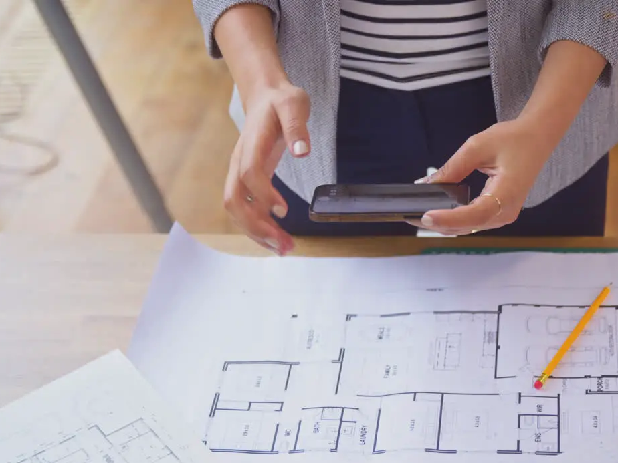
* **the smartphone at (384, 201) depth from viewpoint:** 1.2 m
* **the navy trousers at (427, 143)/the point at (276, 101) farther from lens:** The navy trousers at (427, 143)
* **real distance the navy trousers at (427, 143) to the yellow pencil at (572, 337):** 0.3 m
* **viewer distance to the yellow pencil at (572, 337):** 1.2 m
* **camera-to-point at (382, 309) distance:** 1.3 m
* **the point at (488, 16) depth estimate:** 1.3 m
